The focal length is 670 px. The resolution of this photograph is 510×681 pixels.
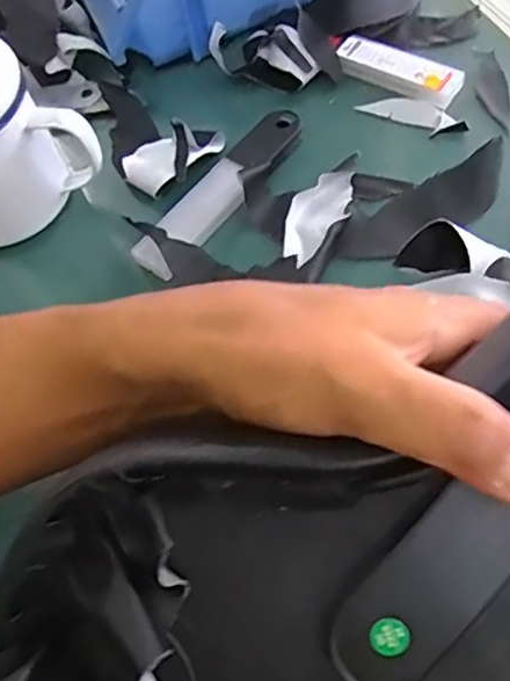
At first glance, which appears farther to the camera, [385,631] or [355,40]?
[355,40]

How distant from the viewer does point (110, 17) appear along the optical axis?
16.49 inches

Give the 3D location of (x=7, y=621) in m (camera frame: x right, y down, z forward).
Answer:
(-0.063, 0.072, 0.184)

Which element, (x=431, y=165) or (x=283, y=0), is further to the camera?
(x=283, y=0)

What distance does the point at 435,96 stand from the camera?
0.396m

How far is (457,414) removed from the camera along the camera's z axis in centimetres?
15.8

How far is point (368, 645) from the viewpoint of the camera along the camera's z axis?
0.187 metres

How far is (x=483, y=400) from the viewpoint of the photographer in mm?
158

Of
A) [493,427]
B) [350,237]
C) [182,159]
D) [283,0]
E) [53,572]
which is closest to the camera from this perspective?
[493,427]

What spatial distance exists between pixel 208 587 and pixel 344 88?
0.324 meters

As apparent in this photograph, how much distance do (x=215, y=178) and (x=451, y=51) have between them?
18.3 centimetres

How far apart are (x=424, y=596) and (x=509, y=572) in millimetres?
24

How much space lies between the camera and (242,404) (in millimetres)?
181

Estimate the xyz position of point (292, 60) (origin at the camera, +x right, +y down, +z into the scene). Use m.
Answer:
(0.024, -0.176, 0.409)

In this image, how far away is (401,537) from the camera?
0.605 ft

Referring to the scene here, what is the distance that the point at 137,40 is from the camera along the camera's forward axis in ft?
1.377

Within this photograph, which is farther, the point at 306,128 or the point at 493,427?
the point at 306,128

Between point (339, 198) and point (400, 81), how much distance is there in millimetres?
99

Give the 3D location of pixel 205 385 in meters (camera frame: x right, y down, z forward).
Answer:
(-0.013, 0.012, 0.185)

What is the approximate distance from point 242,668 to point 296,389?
0.091 meters

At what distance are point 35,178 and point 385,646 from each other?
29.1 centimetres

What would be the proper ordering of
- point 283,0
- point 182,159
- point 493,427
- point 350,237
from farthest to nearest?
point 283,0 > point 182,159 > point 350,237 > point 493,427

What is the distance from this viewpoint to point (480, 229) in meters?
0.354
